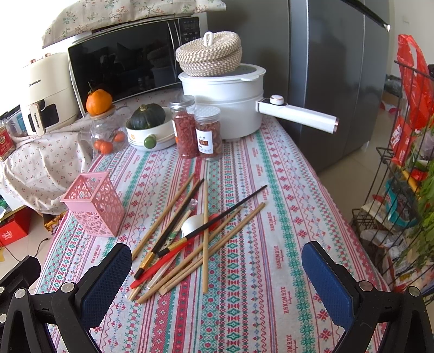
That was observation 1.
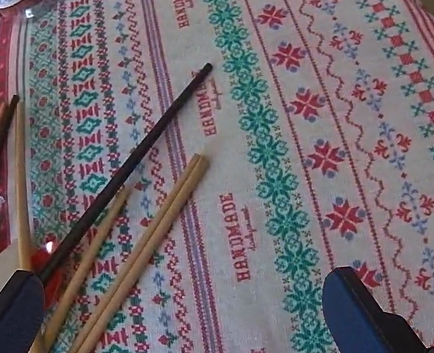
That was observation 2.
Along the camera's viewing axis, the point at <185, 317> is 177 mm out.
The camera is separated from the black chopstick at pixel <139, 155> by 200 mm.
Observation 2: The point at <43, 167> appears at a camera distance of 223 mm.
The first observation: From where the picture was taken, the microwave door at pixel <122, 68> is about 514 mm away.
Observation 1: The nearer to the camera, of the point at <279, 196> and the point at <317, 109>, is the point at <279, 196>.
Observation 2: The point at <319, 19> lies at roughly 203 mm from the camera.
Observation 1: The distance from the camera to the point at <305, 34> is 413 mm.
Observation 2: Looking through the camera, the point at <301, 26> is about 205 mm away.
